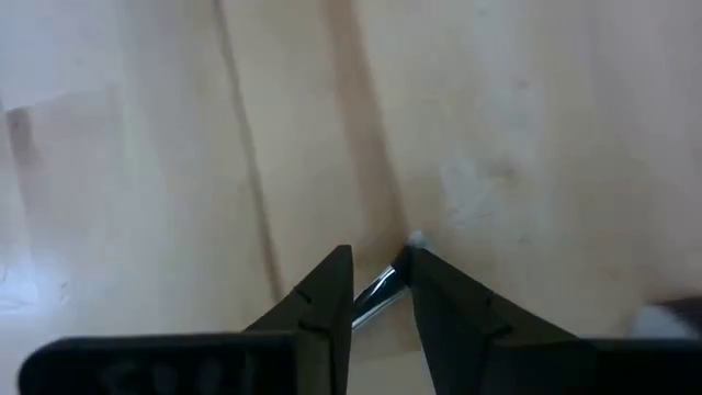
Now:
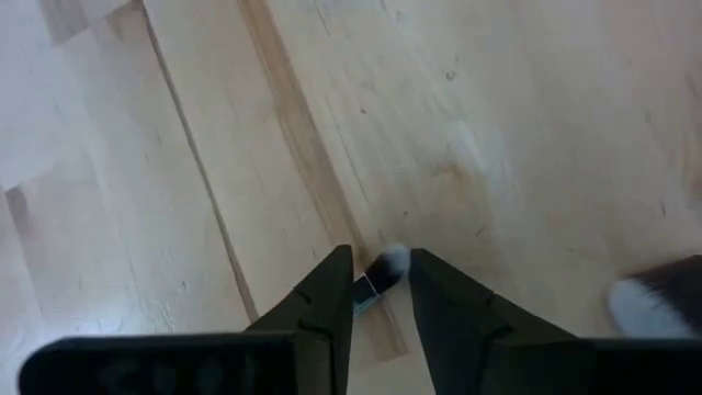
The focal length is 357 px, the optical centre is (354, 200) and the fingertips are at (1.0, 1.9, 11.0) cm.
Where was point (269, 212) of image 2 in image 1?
[313, 190]
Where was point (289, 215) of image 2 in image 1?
[335, 195]
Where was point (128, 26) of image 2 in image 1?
out of view
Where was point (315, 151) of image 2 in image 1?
[373, 136]
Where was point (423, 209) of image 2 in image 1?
[473, 208]
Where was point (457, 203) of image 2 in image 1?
[506, 207]
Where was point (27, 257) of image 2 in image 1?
[24, 191]
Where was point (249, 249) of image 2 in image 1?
[285, 223]
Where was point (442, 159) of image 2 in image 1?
[499, 163]
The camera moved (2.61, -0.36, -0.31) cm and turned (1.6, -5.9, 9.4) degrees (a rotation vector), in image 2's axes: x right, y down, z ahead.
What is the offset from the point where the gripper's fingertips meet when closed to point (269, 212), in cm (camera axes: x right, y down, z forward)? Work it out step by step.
Same point in image 1: (313, 190)
Lens distortion: small
With the camera's turn undone = (313, 190) rotated by (-1.6, 5.9, -9.4) degrees = (350, 204)
Disparity in x = 350 - 269 = 81 px
Pixels from centre = 350 - 354 = -4 px
Depth = (focal length · move right - pixels from centre · move ahead) / disparity = (357 · 2.61 - (-4) · (-0.31)) / 81 = (931.77 - 1.24) / 81 = 930.53 / 81 = 11.5 cm
Right of the camera = (x - centre x) · depth / focal length = (269 - 354) · 11.5 / 357 = -2.7 cm
Down from the camera = (y - centre y) · depth / focal length = (212 - 200) · 11.5 / 357 = 0.4 cm
Offset = (right, down, depth) - fingertips = (-2.7, 0.4, 11.5) - (1.0, 1.9, 11.0) = (-3.7, -1.5, 0.5) cm
Between the fingers? maybe
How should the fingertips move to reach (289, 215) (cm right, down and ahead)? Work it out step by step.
Same point in image 1: (335, 195)
Lens distortion: small
With the camera's turn undone = (335, 195) rotated by (-1.6, 5.9, -9.4) degrees = (372, 205)
Disparity in x = 372 - 289 = 83 px
Pixels from centre = 372 - 354 = 18 px
Depth = (focal length · move right - pixels from centre · move ahead) / disparity = (357 · 2.61 - 18 · (-0.31)) / 83 = (931.77 - (-5.58)) / 83 = 937.35 / 83 = 11.3 cm
Right of the camera = (x - centre x) · depth / focal length = (289 - 354) · 11.3 / 357 = -2.1 cm
Down from the camera = (y - centre y) · depth / focal length = (215 - 200) · 11.3 / 357 = 0.5 cm
Offset = (right, down, depth) - fingertips = (-2.1, 0.5, 11.3) - (1.0, 1.9, 11.0) = (-3.1, -1.4, 0.3) cm
Between the fingers? maybe
